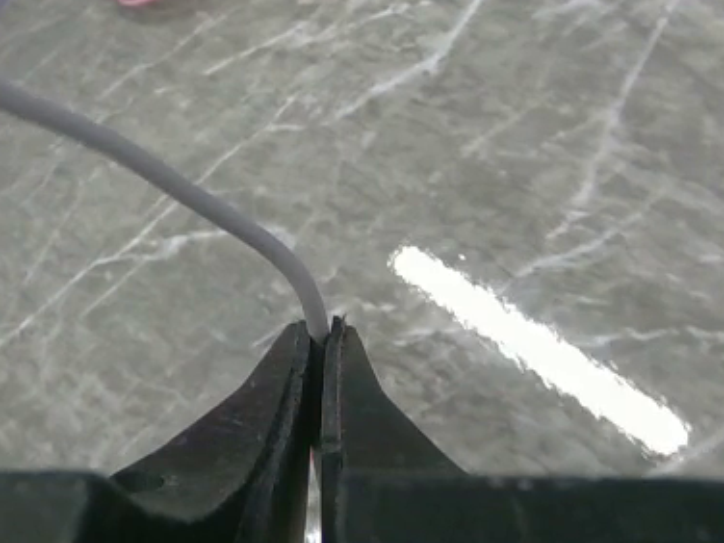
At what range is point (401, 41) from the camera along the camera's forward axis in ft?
1.485

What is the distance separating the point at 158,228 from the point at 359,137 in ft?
0.487

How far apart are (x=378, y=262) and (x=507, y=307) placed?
0.251 ft

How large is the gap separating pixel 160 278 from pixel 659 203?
0.293 metres

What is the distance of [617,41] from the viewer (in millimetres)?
385

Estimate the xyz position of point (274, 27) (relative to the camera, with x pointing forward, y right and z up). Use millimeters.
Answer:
(510, -60, 166)

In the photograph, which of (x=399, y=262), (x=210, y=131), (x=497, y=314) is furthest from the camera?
(x=210, y=131)

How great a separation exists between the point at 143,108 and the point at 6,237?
14.5cm

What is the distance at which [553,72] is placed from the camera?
0.396 m

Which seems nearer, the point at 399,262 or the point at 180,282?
the point at 399,262

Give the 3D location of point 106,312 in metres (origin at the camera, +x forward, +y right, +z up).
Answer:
(0.485, -0.164, -0.026)

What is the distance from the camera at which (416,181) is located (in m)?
0.410

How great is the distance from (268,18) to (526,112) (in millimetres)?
214

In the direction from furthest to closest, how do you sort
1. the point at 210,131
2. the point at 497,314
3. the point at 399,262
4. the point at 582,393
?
the point at 210,131 > the point at 399,262 > the point at 497,314 > the point at 582,393

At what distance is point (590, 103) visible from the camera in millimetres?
379

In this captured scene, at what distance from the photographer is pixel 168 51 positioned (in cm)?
55.6

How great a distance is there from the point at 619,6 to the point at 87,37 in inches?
16.82

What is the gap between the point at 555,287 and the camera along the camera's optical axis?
0.353m

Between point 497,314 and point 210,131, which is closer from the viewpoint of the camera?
point 497,314

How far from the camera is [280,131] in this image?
0.472m

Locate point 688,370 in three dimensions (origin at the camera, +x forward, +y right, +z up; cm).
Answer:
(31.5, 13.4, -4.1)

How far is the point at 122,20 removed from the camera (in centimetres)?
59.9

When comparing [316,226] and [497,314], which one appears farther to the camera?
[316,226]
